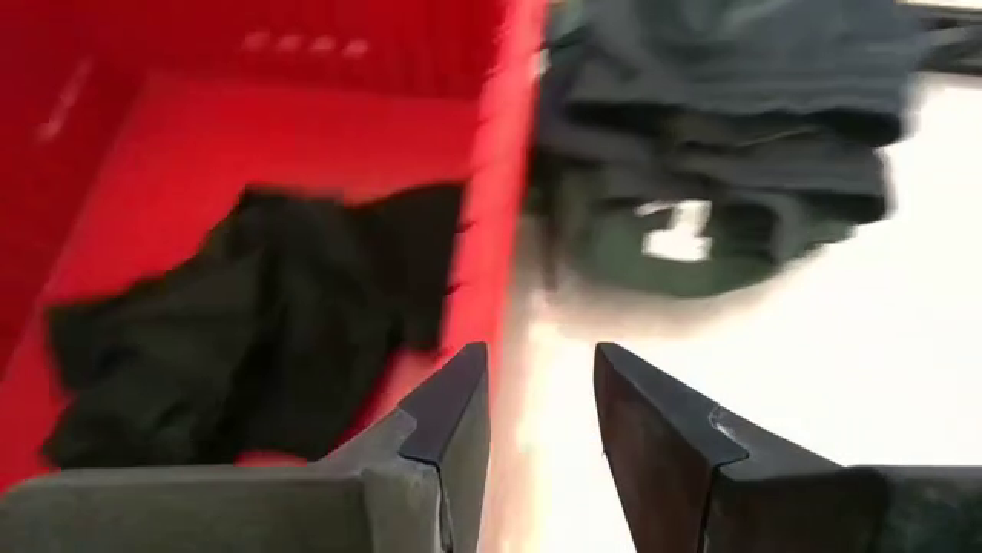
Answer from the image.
1. How much more must the gripper move forward for its fingers to be level with the pale label at 675,229?
A: 4.6 in
B: 10.0 in
B
2. left or right for the pale label at 675,229
A: right
B: left
A
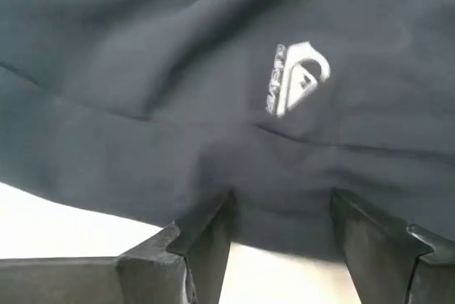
3. How much more must the gripper move forward for its fingers to be level with the small pale logo at 297,78?
A: 0.6 in
B: 1.4 in
B
